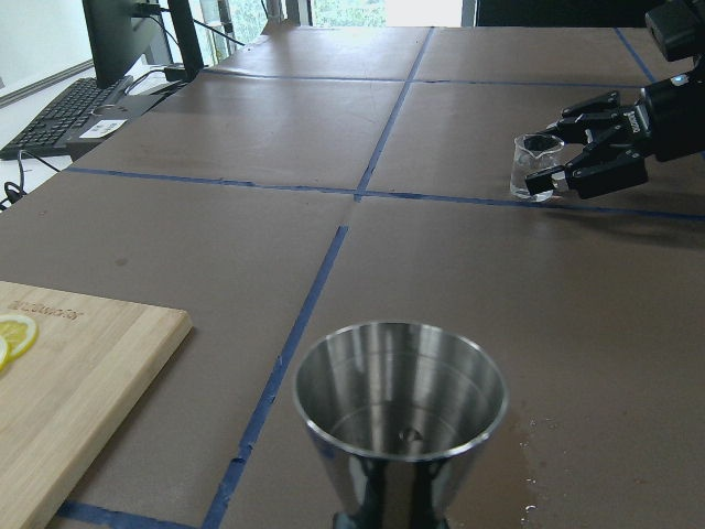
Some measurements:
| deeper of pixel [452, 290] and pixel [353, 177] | Pixel [353, 177] |
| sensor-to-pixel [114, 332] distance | 39.4 centimetres |
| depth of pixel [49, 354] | 37.8 centimetres |
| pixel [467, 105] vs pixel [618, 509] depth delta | 50.4 centimetres |
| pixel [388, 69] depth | 95.3 centimetres |
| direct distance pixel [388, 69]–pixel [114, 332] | 74.0 centimetres |
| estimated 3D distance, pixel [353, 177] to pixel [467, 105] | 28.5 centimetres |
